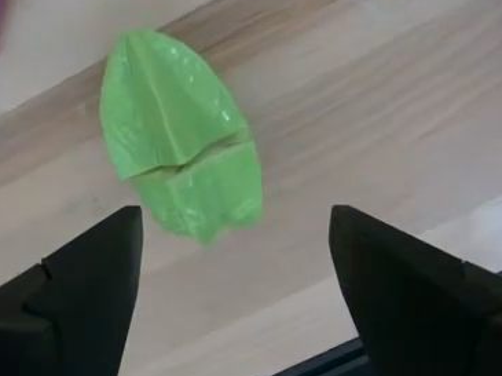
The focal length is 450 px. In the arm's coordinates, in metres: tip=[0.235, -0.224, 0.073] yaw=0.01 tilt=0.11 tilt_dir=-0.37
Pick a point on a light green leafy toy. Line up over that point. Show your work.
Light green leafy toy: at (182, 148)
Spot straight below the gripper: (219, 170)
Offset right in the image ~ -0.012 m
Offset up in the image ~ 0.007 m
Image right, in the arm's axes = (cos(yaw), sin(yaw)) = (cos(0.01), sin(0.01)) = (1.000, 0.010)
Image up, in the arm's axes = (-sin(yaw), cos(yaw)) = (-0.010, 1.000)
Move = offset right * image right + offset up * image up = -0.012 * (1.000, 0.010) + 0.007 * (-0.010, 1.000) = (-0.012, 0.007) m
Target = tip + move = (0.235, -0.224) + (-0.012, 0.007) = (0.223, -0.217) m
Length of the move = sqrt((-0.012)**2 + 0.007**2) = 0.014 m
Lined up before moving (within 0.02 m)? 0.014 < 0.02, so yes
